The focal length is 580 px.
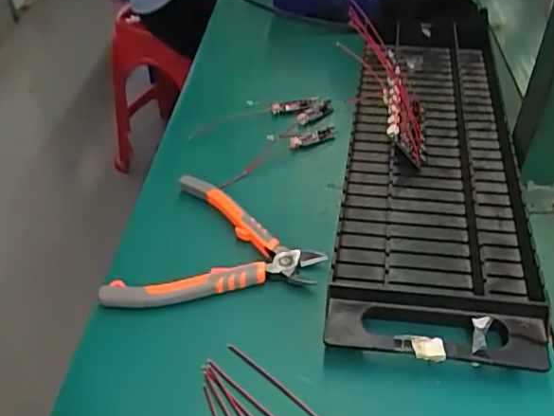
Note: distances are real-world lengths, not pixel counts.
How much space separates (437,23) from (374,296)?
347 mm

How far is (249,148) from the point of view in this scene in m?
0.51

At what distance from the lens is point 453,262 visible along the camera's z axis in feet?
1.33

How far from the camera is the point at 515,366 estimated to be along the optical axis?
1.105ft

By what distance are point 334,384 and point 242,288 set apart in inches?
3.64

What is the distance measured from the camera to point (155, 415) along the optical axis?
0.41 meters

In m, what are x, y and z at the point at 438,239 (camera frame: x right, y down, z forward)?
(0.121, 0.023, 0.425)

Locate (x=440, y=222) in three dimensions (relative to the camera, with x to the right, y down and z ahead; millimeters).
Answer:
(126, 11, 440)

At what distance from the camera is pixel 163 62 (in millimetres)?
1484

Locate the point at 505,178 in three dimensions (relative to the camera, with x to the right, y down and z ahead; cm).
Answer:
(18.7, -2.4, 46.6)

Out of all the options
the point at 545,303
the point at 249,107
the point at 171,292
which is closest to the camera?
the point at 545,303

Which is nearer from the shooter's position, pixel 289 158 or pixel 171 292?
pixel 171 292

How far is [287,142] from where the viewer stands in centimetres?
50.8

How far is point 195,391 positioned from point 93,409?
73mm

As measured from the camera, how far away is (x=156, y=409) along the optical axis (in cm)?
41.4

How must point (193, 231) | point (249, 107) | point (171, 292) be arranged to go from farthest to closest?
1. point (249, 107)
2. point (193, 231)
3. point (171, 292)

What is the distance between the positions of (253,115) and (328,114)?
0.07 m

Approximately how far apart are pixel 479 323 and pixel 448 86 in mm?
293

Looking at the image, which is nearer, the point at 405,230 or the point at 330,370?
the point at 330,370

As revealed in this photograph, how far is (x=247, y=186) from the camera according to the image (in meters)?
0.49

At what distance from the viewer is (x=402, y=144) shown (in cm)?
46.6

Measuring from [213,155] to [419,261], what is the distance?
201mm

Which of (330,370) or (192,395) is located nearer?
(330,370)
